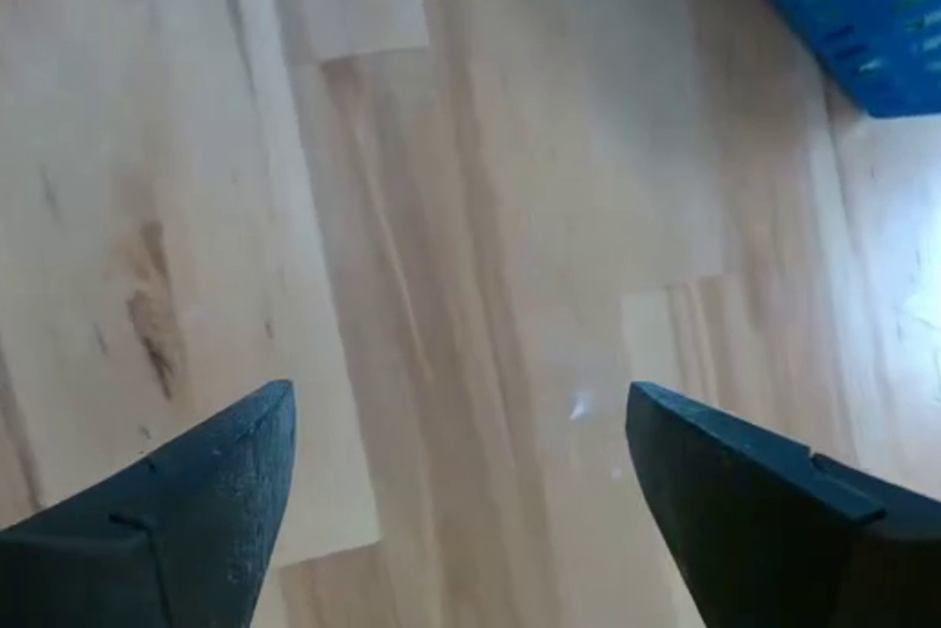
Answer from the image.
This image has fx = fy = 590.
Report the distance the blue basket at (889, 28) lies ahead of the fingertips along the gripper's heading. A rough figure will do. Estimated 0.09 metres.
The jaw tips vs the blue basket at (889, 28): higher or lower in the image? In the image, the jaw tips appear lower than the blue basket at (889, 28).
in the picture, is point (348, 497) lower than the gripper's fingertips Yes.
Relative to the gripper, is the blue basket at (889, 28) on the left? No
